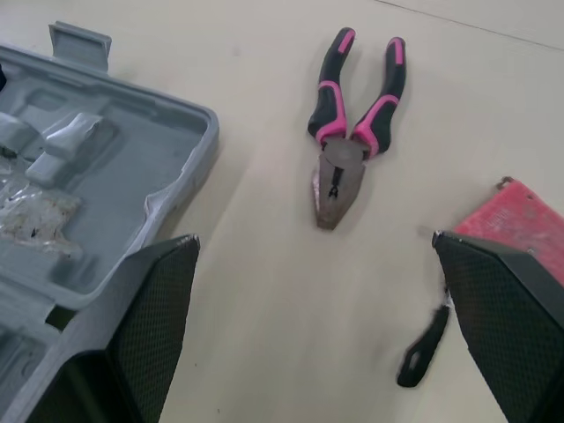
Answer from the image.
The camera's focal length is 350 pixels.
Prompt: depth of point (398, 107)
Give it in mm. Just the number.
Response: 225

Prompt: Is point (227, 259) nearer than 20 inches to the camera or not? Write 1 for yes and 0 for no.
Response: 1

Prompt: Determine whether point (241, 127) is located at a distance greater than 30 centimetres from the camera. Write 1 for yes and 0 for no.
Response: 0

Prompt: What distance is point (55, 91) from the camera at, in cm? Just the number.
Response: 21.8

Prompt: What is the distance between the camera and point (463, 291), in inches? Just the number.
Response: 3.4

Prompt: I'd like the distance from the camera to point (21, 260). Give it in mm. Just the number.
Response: 155

